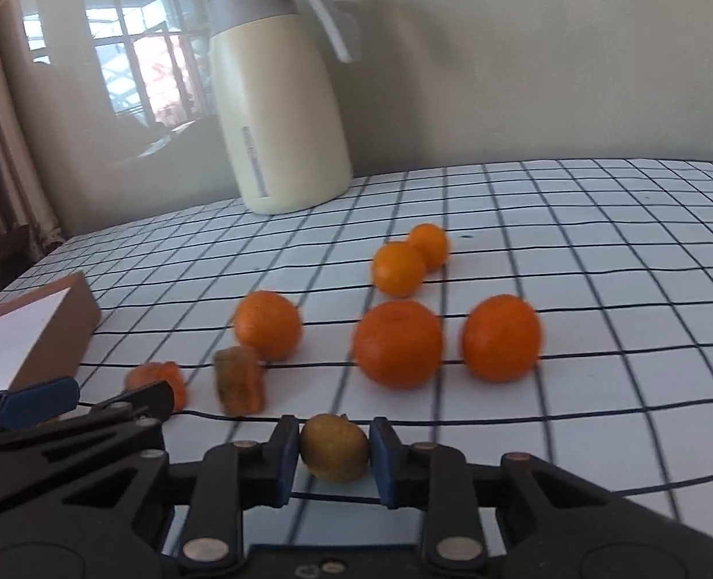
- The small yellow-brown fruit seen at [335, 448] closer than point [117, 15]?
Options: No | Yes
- Yes
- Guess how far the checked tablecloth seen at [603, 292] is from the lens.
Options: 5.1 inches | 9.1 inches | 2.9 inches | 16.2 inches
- 9.1 inches
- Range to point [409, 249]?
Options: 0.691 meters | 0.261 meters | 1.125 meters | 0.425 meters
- 0.261 meters
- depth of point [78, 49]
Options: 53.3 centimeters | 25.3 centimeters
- 53.3 centimeters
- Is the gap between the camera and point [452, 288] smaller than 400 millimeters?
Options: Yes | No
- Yes
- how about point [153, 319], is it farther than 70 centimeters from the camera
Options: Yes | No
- No
